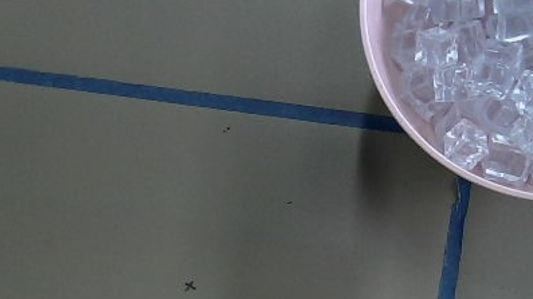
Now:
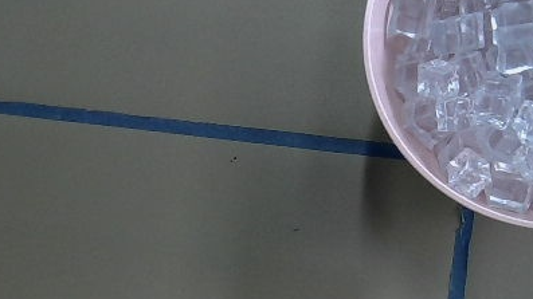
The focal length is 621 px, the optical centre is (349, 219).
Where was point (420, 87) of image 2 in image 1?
[418, 56]
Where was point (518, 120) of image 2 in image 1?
[517, 90]
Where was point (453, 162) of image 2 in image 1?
[449, 133]
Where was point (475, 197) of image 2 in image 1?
[472, 169]
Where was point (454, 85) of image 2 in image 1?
[452, 54]
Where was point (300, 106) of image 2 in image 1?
[295, 76]
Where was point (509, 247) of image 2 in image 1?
[505, 223]
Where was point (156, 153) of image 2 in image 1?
[148, 122]
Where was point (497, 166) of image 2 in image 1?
[495, 138]
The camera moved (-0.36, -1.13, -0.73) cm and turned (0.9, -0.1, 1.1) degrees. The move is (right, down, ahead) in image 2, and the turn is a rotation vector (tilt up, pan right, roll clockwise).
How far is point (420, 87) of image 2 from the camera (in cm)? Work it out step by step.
Same point in image 1: (418, 56)
Lens distortion: small
With the camera's turn undone = (418, 56) rotated by (-0.9, 0.1, -1.1) degrees = (416, 65)
Disparity in y = 65 - 87 = -22 px
Pixels from centre = 65 - 219 = -154 px
Depth = (focal length * move down - pixels from centre * move ahead) / disparity = (621 * (-1.13) - (-154) * (-0.73)) / (-22) = (-701.73 - 112.42) / (-22) = -814.15 / (-22) = 37.0 cm
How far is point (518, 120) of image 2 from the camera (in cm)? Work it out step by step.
Same point in image 1: (517, 90)
Lens distortion: small
With the camera's turn undone = (517, 90) rotated by (-0.9, 0.1, -1.1) degrees = (515, 97)
Disparity in y = 97 - 120 = -23 px
Pixels from centre = 97 - 219 = -122 px
Depth = (focal length * move down - pixels from centre * move ahead) / disparity = (621 * (-1.13) - (-122) * (-0.73)) / (-23) = (-701.73 - 89.06) / (-23) = -790.79 / (-23) = 34.4 cm
